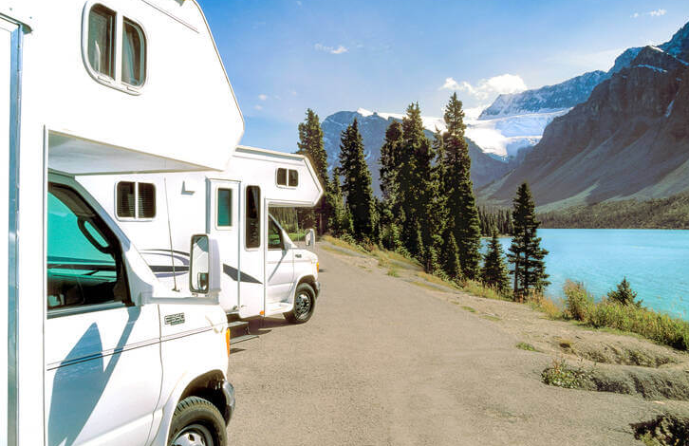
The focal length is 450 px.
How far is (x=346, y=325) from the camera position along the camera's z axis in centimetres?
1022

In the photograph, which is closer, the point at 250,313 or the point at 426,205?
the point at 250,313

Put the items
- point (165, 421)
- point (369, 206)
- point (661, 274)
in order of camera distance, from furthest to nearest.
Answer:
point (661, 274)
point (369, 206)
point (165, 421)

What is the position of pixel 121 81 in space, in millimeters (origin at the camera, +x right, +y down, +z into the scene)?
(-1284, -819, 2583)

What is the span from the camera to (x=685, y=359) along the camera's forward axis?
28.8 ft

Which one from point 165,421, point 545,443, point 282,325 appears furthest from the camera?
point 282,325

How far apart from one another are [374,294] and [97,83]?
1251 cm

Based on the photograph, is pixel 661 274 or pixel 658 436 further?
pixel 661 274

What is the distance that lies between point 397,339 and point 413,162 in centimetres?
3726

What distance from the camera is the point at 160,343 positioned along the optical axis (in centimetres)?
291

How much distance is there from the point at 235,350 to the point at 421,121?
4180 centimetres

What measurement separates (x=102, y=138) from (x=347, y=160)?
1756 inches

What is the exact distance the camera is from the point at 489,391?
6.30 metres

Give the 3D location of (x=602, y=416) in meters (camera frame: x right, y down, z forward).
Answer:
(3.11, 2.33, 5.51)

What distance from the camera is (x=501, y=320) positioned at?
11.9 meters

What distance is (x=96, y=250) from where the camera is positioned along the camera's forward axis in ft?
10.0

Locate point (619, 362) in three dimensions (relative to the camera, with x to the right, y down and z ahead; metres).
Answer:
(5.08, 2.57, 8.43)

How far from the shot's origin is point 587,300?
43.9 feet

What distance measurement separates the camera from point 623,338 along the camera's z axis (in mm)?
10096

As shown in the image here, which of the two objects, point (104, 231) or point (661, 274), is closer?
point (104, 231)

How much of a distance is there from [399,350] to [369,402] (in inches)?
102

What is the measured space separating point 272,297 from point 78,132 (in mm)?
6981

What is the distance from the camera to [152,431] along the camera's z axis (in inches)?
110
